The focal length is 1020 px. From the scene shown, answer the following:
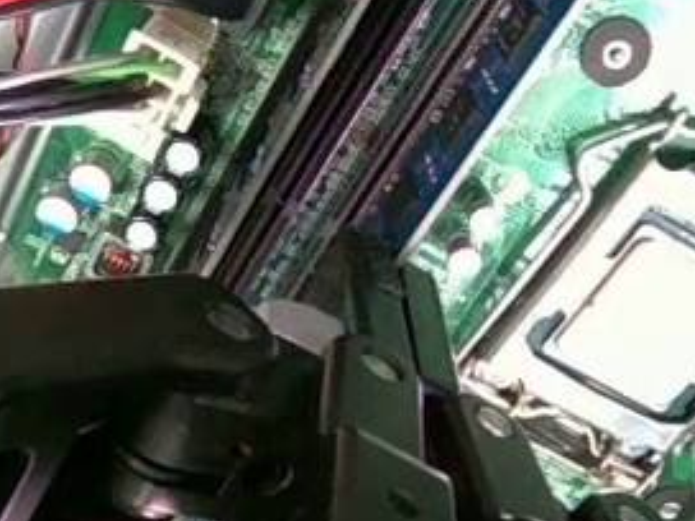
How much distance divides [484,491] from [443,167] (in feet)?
0.281

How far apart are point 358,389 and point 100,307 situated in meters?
0.031

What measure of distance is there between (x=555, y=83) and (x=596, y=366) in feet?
0.189

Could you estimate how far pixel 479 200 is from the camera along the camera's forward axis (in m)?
0.194

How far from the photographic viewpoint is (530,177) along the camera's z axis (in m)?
0.192

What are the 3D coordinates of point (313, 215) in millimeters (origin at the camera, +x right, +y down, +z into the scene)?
(-7, -8, 192)

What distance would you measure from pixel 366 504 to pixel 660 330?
0.406 feet

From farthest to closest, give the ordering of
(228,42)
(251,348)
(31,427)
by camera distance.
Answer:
1. (228,42)
2. (251,348)
3. (31,427)

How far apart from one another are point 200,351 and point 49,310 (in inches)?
0.67

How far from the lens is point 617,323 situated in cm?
20.0

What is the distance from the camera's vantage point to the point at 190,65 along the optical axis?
6.32 inches

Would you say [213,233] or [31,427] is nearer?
[31,427]

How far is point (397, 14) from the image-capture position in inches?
6.83

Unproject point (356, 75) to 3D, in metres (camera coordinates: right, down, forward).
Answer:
(0.001, -0.031, 0.178)

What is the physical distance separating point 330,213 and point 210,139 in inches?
1.04

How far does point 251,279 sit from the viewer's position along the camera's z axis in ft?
0.647

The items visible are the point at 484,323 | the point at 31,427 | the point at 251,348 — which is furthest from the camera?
the point at 484,323

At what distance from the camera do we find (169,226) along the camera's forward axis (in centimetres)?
19.1

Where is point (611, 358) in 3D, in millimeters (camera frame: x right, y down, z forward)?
(52, 20, 204)

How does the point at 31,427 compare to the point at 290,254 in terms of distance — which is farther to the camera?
the point at 290,254

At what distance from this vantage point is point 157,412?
0.109 meters

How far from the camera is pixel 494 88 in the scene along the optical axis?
0.182m

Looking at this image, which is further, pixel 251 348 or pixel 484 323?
pixel 484 323
